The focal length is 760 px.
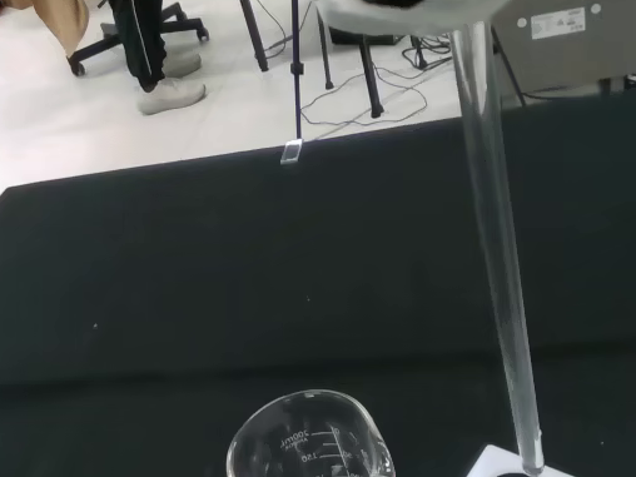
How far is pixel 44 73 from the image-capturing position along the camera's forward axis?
370.8cm

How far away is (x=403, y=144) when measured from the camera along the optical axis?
74.8 centimetres

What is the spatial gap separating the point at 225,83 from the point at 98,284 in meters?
2.461

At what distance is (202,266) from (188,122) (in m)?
2.237

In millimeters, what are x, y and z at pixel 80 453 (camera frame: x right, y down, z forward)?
(-155, 141, 500)

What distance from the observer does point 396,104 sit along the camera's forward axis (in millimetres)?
2538

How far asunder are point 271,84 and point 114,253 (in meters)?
2.293

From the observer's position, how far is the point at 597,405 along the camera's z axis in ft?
1.419

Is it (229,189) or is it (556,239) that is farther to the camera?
(229,189)

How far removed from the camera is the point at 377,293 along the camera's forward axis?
565 mm

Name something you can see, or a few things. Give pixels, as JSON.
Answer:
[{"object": "rod", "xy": [500, 263]}]

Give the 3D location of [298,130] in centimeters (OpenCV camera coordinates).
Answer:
(-6.3, -34.9, 248.8)

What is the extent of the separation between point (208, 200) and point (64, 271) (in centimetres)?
14.8

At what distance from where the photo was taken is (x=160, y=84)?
9.740 ft

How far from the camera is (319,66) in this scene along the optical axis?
9.695 feet

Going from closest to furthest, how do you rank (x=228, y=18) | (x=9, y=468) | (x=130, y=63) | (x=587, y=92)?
(x=9, y=468) → (x=587, y=92) → (x=130, y=63) → (x=228, y=18)

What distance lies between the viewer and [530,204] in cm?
61.2

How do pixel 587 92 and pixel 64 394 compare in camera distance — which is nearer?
pixel 64 394
